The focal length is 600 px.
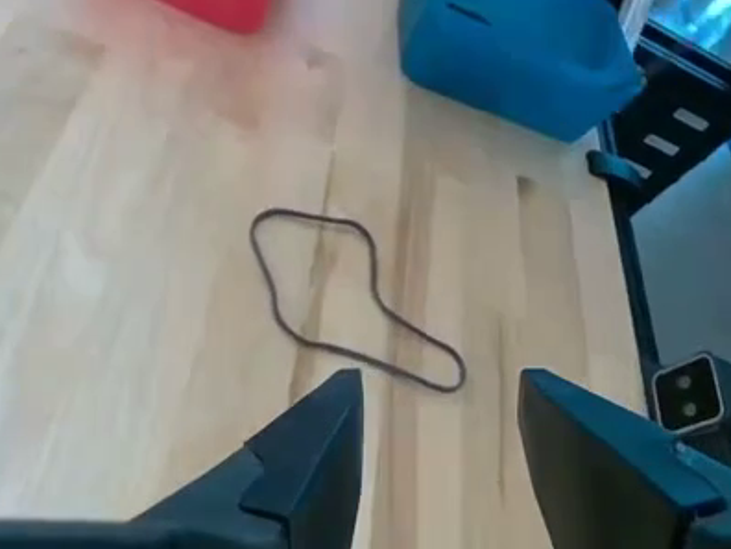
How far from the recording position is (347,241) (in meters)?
0.35

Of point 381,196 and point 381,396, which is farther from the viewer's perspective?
point 381,196

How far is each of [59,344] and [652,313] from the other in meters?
0.39

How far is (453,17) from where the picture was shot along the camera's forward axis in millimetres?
410

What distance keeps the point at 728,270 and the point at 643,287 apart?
6.311ft

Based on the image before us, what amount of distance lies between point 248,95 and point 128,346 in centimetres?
18.6

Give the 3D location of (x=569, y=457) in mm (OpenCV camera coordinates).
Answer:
(29, 26, 82)

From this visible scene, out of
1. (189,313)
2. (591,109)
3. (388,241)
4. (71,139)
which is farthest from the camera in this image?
(591,109)

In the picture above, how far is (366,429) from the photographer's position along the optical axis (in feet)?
0.95

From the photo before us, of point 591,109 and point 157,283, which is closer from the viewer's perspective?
point 157,283

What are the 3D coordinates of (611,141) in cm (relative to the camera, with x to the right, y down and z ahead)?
(22.1, -11.9, 53.2)

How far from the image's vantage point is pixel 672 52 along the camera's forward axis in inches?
25.45

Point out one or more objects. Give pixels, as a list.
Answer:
- dark band (346,305)

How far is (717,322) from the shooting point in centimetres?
185.4

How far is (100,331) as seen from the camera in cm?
26.5

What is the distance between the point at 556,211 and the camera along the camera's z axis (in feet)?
1.45

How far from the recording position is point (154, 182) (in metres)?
0.32

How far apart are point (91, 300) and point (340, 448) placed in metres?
0.23
